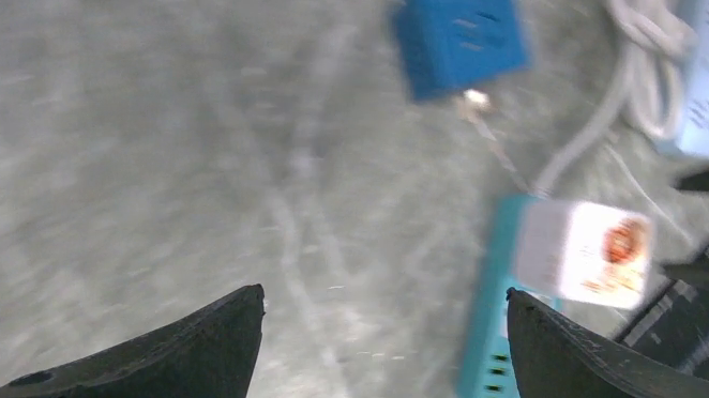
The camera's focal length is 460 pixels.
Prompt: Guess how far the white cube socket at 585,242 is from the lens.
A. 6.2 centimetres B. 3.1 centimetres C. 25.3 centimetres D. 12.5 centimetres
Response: C. 25.3 centimetres

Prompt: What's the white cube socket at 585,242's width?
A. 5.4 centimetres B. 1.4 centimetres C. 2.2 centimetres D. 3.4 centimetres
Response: A. 5.4 centimetres

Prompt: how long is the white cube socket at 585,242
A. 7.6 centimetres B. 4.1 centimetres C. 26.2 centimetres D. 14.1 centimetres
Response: A. 7.6 centimetres

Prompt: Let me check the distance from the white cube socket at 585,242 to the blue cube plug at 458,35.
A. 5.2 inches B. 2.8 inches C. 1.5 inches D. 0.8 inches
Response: A. 5.2 inches

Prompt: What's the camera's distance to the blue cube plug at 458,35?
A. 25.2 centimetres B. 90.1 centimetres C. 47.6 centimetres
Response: A. 25.2 centimetres

